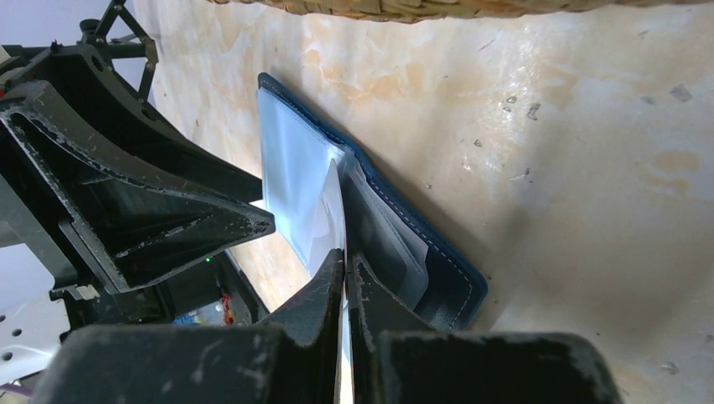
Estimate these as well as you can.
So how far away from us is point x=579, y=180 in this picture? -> around 87mm
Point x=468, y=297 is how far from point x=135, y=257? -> around 163mm
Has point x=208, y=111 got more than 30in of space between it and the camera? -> no
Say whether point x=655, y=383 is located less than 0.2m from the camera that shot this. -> yes
